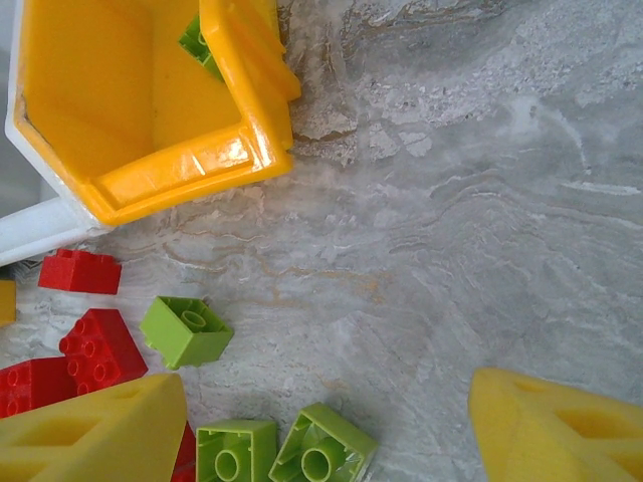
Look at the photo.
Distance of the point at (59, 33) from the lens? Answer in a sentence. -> The image puts the point at (59, 33) at a depth of 0.210 metres.
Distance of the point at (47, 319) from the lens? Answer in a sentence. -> The image puts the point at (47, 319) at a depth of 0.275 metres.
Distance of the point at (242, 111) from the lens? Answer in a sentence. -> The image puts the point at (242, 111) at a depth of 0.166 metres.
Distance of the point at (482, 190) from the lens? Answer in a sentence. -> The image puts the point at (482, 190) at a depth of 0.170 metres.
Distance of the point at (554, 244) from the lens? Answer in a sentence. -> The image puts the point at (554, 244) at a depth of 0.154 metres.
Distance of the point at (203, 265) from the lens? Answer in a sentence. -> The image puts the point at (203, 265) at a depth of 0.226 metres.
